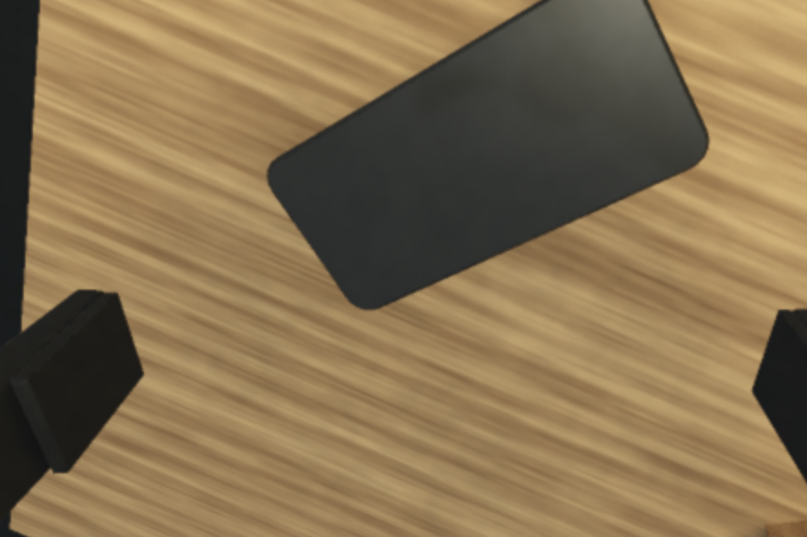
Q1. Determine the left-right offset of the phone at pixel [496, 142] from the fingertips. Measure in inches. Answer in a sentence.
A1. The sideways correction needed to align the end effector with the phone at pixel [496, 142] is 0.4 in right.

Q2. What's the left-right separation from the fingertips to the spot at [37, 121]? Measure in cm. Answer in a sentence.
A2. The left/right gap between the gripper fingers and the spot at [37, 121] measures 17.5 cm left.

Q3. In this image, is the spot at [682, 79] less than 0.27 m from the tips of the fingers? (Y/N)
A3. Y

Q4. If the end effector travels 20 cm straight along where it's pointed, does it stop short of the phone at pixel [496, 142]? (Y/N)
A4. N

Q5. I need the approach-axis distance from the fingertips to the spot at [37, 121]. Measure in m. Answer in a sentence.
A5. Ignoring sideways offset, the spot at [37, 121] is ahead of the fingertips along the gripper's axis by 0.136 m.

